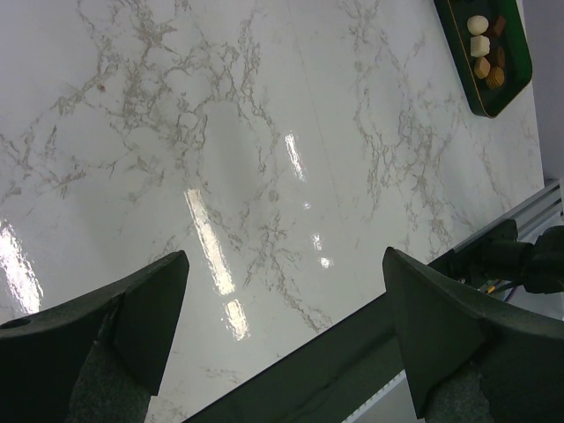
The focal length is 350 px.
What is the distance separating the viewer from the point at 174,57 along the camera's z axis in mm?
300

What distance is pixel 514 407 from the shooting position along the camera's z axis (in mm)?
67

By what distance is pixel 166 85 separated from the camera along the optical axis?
0.30m

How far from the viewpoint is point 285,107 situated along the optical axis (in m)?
0.36

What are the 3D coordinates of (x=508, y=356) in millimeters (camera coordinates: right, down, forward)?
(42, 27, 65)

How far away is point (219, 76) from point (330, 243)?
0.694 feet

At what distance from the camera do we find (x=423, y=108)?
476 mm

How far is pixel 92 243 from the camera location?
0.27m

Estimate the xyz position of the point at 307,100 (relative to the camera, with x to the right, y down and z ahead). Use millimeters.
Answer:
(22, -121, 374)

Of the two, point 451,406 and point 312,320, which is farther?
point 312,320

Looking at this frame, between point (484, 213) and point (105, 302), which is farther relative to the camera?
point (484, 213)

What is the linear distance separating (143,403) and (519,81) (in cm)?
71.3

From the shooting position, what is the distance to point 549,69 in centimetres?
64.4

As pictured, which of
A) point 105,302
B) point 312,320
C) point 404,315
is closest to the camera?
point 105,302

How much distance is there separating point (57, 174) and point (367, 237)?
1.074ft

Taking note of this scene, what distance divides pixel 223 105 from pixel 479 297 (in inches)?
11.31

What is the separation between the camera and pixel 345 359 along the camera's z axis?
410mm

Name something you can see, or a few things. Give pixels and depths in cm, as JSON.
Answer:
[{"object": "dark tray", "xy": [477, 100], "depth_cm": 51.7}, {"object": "chocolate", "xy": [480, 46], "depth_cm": 51.3}]
